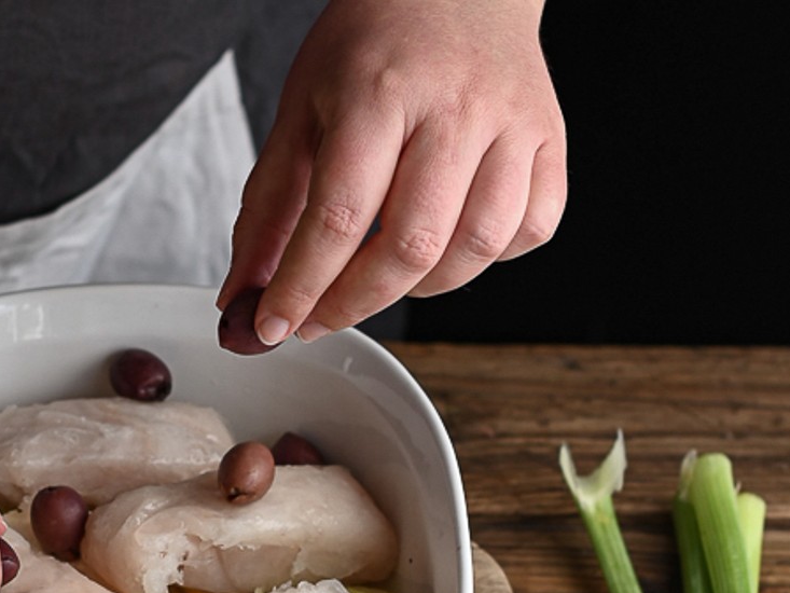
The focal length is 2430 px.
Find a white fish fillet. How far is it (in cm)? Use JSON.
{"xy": [238, 535], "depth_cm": 90.6}
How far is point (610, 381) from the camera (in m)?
1.116
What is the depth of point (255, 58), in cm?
116.3
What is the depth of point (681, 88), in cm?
128.5
